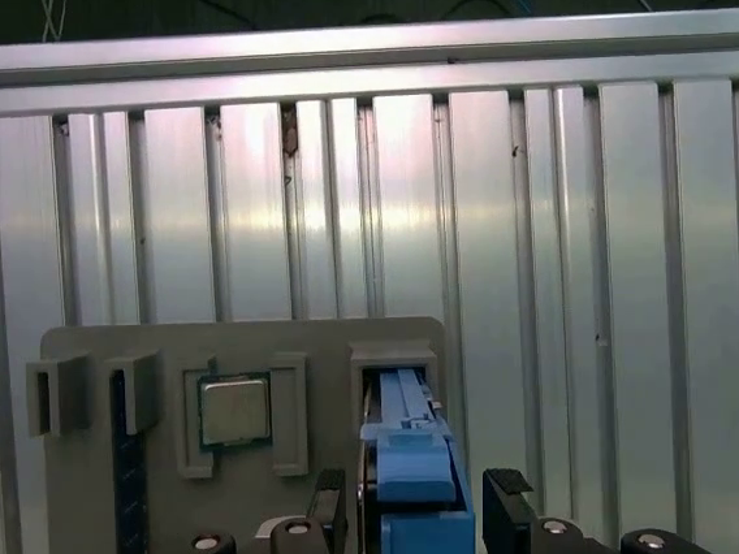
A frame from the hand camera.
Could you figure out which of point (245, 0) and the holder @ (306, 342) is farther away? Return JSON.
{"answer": "point (245, 0)"}
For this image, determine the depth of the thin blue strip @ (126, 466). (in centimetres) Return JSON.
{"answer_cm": 24}
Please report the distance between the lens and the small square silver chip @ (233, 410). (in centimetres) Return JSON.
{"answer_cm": 25}
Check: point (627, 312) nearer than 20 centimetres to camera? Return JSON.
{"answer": false}
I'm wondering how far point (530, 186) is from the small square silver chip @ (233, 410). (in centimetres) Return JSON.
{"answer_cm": 19}
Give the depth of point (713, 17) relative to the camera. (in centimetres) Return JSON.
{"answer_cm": 27}
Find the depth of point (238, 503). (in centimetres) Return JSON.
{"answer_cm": 26}
